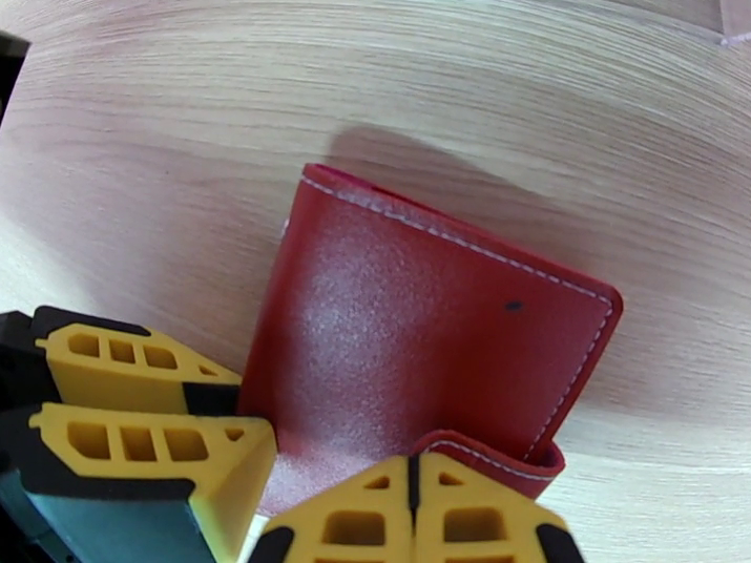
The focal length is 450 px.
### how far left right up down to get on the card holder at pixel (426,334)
Right 0.001 m / up 0.027 m

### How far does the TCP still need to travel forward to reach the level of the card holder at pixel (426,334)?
Around 0.018 m

